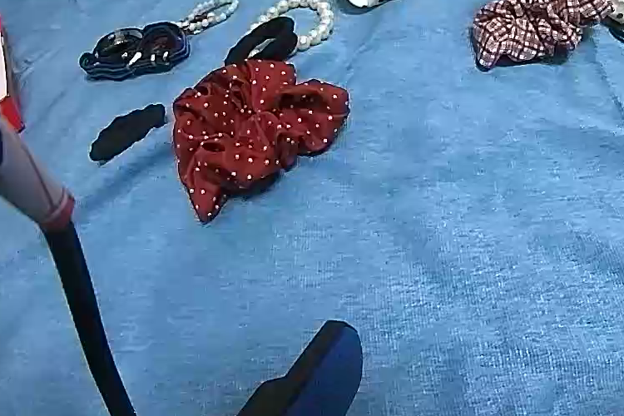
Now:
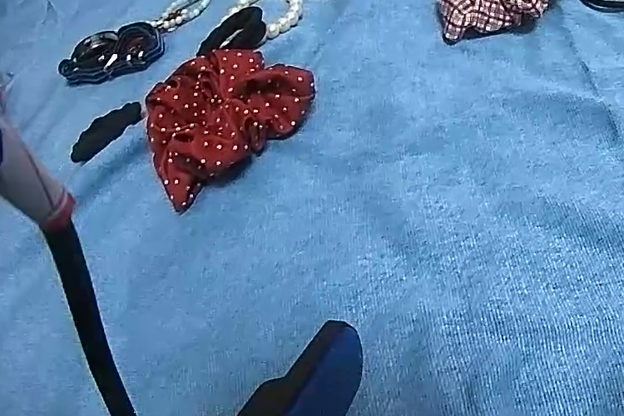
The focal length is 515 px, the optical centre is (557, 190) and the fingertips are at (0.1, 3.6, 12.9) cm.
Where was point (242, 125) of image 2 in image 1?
[275, 140]
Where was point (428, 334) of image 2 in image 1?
[463, 364]
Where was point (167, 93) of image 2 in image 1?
[197, 100]
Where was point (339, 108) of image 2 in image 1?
[371, 128]
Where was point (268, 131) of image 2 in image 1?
[299, 147]
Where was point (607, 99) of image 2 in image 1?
out of view
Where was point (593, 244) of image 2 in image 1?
out of view
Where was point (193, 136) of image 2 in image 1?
[223, 146]
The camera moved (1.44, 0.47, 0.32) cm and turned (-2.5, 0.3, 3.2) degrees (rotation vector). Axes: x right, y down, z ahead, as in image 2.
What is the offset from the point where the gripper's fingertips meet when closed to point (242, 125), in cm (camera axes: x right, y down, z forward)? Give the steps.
Match in image 1: (275, 140)
Lens distortion: too large to triangulate
Depth ≈ 20.8 cm
Right of the camera ≈ -14.8 cm
Down from the camera ≈ -3.0 cm
Offset = (right, down, depth) - fingertips = (-14.8, -3.0, 20.8) - (0.1, 3.6, 12.9) = (-14.9, -6.6, 7.9) cm
Would the fingertips close on that exact spot? no
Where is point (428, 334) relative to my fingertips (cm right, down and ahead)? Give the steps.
Match in image 1: (463, 364)
Lens distortion: small
Without the rotation = (463, 364) rotated by (2.5, -0.3, -3.2) degrees = (471, 344)
Disparity in x = 471 - 428 = 43 px
Pixels from centre = 471 - 557 = -86 px
Depth = (focal length * move right - pixels from centre * move ahead) / disparity = (515 * 1.44 - (-86) * 0.32) / 43 = (741.6 - (-27.52)) / 43 = 769.12 / 43 = 17.9 cm
Right of the camera ≈ -4.7 cm
Down from the camera ≈ 5.3 cm
Offset = (right, down, depth) - fingertips = (-4.7, 5.3, 17.9) - (0.1, 3.6, 12.9) = (-4.8, 1.7, 5.0) cm
Would the fingertips close on that exact spot? no
